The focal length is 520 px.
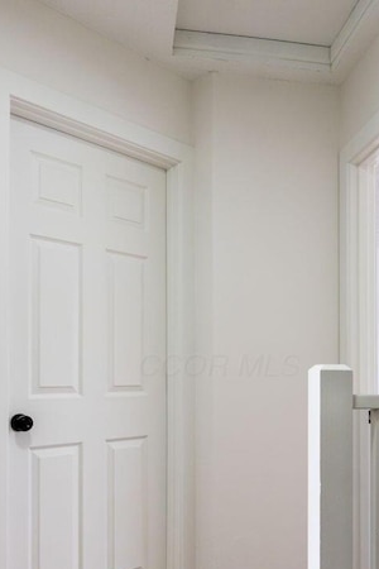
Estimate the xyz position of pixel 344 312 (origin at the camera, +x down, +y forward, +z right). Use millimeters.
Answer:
(141, 2271, 693)

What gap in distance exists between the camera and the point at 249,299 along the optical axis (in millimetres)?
2243

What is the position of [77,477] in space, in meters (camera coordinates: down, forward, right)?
(0.74, 1.89, -0.42)

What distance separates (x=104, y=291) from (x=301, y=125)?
1.16 m

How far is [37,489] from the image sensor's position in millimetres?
1781

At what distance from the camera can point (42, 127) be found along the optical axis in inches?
79.1

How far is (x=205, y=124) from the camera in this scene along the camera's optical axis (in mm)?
2383

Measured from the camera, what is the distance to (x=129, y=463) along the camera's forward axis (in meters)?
2.07

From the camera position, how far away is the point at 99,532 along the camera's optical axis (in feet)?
6.28

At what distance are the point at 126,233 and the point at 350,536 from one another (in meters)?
1.50

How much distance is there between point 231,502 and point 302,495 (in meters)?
0.32

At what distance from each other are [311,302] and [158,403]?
2.68 feet

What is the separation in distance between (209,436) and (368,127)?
55.3 inches

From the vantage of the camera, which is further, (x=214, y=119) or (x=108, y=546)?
(x=214, y=119)

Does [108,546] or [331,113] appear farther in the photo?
[331,113]

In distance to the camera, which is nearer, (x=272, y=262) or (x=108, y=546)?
(x=108, y=546)

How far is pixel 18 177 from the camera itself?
1.92 meters

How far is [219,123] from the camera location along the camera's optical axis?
2.36 m

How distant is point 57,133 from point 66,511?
55.1 inches

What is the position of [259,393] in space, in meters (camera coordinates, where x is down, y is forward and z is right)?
(0.49, 2.18, 0.31)

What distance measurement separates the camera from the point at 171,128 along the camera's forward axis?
2.36 metres
